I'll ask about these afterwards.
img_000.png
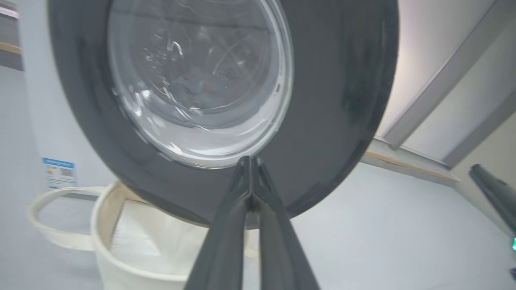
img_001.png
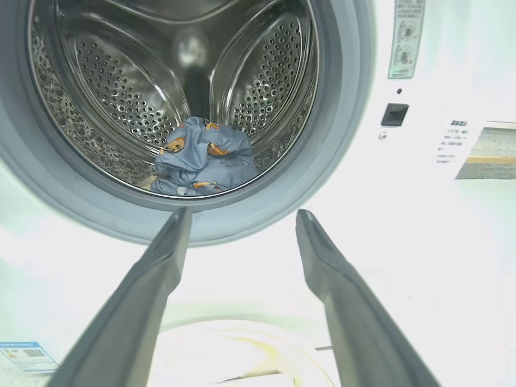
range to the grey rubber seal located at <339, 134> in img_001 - 25.2 centimetres
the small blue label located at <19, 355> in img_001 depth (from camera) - 39.6 centimetres
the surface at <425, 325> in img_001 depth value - 59.6 centimetres
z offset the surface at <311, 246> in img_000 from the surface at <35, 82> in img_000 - 42.3 centimetres
